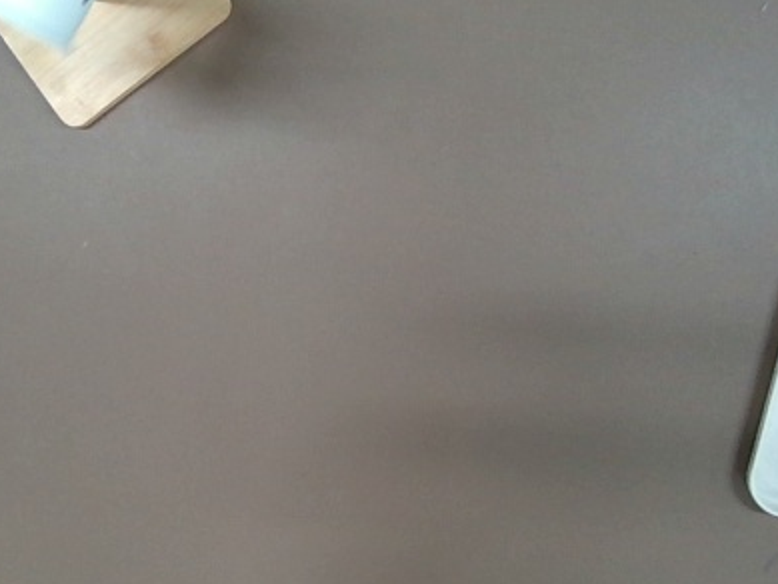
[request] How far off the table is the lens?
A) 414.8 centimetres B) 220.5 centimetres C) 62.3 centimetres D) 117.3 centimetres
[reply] C)
